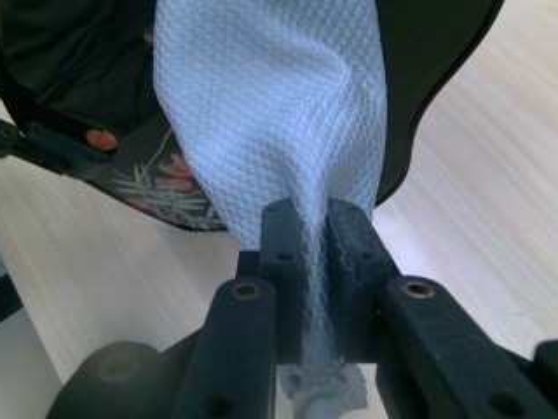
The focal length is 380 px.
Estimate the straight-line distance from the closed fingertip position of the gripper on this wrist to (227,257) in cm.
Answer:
17.5

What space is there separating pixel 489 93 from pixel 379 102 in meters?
0.26

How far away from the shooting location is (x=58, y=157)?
6.63 inches

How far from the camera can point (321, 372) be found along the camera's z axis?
0.09 meters

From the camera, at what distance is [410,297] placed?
66 millimetres

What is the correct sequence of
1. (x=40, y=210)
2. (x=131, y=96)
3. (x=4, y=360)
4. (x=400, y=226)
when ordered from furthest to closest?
(x=4, y=360), (x=40, y=210), (x=400, y=226), (x=131, y=96)

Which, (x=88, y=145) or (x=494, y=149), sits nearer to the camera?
(x=88, y=145)

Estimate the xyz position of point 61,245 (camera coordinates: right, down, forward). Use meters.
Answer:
(-0.169, 0.028, 0.292)

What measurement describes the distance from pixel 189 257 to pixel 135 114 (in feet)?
0.47

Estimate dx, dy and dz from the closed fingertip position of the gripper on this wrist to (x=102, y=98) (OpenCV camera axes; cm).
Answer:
(-8.1, -5.2, 4.2)

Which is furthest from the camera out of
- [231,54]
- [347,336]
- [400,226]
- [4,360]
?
[4,360]

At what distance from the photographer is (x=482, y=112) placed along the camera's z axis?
0.974 ft

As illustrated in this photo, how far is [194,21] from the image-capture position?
0.321ft

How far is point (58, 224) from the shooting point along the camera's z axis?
29.7 centimetres

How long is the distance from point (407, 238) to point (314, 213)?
208mm

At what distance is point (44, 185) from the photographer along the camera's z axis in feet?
1.01

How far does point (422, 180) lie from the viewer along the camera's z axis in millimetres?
285

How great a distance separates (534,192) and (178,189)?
0.25 m

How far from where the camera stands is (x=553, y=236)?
0.873 feet

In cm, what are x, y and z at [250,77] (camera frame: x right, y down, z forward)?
(-0.8, -3.5, 10.0)

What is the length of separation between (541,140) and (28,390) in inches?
17.71

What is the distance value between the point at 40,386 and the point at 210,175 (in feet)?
0.99

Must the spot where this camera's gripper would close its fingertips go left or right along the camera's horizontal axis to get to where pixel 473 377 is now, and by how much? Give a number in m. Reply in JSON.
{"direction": "right", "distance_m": 0.018}

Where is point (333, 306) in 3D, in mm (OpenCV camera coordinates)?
(12, 21, 82)

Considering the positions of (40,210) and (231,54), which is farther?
(40,210)

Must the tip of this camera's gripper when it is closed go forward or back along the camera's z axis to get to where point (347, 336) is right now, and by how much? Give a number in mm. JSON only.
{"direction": "back", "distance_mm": 37}

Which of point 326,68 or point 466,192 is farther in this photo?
point 466,192
